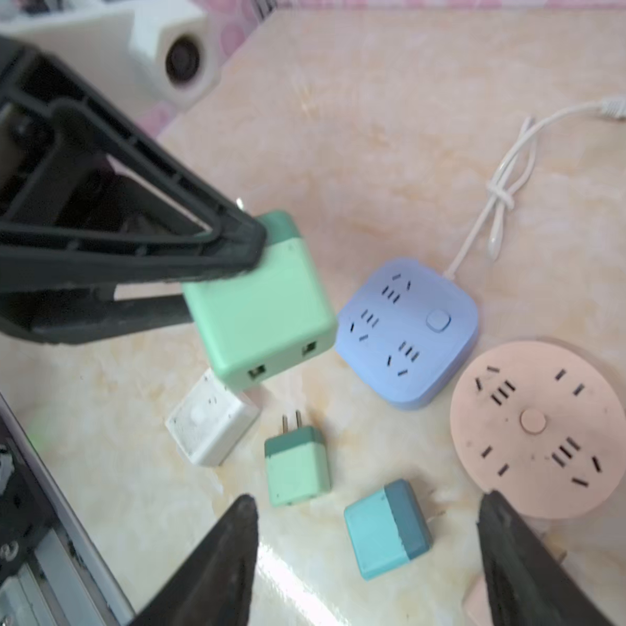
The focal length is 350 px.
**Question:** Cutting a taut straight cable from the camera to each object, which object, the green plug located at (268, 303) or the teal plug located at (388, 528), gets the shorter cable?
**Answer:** The green plug.

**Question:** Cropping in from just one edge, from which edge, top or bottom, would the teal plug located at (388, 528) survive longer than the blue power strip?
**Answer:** Top.

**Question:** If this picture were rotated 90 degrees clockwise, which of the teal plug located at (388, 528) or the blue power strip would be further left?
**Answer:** The teal plug.

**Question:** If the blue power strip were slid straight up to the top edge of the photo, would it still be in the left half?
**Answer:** No.

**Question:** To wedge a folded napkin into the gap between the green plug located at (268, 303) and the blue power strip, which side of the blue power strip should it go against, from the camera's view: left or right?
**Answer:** Left.

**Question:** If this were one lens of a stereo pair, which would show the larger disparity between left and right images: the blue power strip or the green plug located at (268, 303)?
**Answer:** The green plug.

